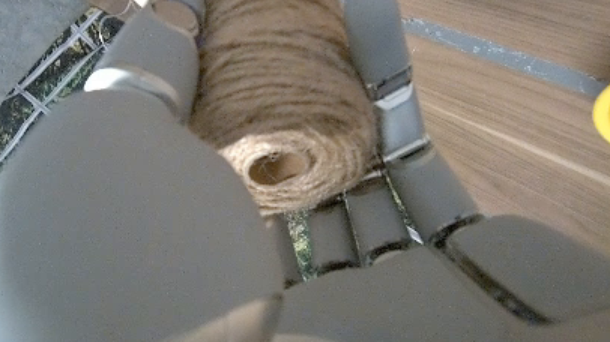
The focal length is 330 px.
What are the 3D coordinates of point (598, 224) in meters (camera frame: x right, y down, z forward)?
(0.340, 0.058, 0.423)

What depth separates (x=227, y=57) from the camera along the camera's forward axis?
0.312 feet

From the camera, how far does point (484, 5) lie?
305 mm

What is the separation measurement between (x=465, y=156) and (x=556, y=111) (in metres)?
0.132

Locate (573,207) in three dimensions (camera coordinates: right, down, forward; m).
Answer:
(0.315, 0.041, 0.428)

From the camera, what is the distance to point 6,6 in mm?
761

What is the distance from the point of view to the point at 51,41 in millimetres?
836

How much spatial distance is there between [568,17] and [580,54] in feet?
0.113

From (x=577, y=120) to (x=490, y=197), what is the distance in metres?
0.183

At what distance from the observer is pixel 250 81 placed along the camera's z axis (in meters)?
0.093

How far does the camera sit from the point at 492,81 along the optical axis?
357 mm

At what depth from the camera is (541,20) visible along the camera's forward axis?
0.289 metres

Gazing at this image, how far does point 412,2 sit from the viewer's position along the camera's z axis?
0.340 meters

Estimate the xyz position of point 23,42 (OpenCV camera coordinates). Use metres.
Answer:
(-0.731, -0.306, 0.813)

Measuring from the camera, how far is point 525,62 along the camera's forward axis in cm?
32.4

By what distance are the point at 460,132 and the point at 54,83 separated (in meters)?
0.862

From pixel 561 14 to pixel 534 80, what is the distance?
6.4 cm
